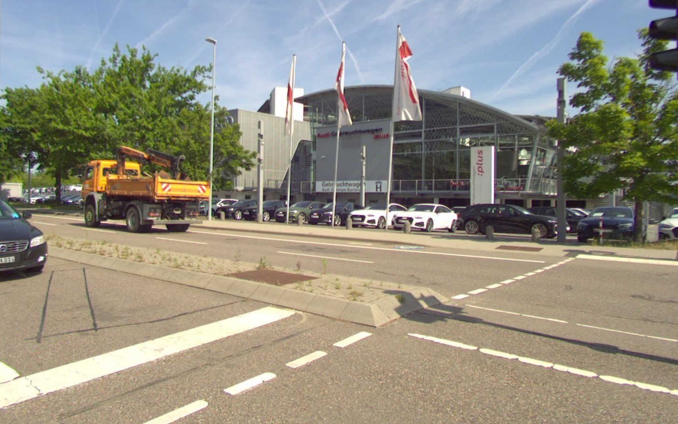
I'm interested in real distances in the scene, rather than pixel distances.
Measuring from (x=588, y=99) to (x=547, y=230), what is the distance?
7.15m

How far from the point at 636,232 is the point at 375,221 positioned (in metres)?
10.9

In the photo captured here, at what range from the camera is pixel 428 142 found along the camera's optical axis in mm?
39883

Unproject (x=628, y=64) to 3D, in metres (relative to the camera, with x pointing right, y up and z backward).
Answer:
(8.91, 4.47, -15.19)

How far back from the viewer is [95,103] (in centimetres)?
3423

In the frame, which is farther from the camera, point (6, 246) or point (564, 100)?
point (564, 100)

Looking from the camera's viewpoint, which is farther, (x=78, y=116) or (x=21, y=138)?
(x=21, y=138)

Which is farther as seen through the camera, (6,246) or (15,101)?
(15,101)

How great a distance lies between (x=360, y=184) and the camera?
120 feet

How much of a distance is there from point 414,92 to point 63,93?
24.0 meters

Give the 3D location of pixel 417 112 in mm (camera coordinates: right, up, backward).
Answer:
(3324, 4130, -20238)

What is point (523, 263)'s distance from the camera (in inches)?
467

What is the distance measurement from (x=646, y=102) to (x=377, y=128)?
27464 millimetres

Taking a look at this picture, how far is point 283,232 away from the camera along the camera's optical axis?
66.6ft

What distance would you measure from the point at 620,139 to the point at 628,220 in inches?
116

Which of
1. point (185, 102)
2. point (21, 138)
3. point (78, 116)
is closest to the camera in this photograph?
point (78, 116)

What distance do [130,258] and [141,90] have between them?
27.2 meters

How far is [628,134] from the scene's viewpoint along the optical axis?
14855 millimetres

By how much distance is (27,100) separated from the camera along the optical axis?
36.7 m

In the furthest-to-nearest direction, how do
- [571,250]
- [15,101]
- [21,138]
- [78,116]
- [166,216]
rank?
[21,138]
[15,101]
[78,116]
[166,216]
[571,250]

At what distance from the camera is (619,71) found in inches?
560

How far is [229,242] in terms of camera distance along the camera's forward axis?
1602cm

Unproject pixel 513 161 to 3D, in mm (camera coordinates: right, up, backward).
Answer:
(25187, 7238, -70378)
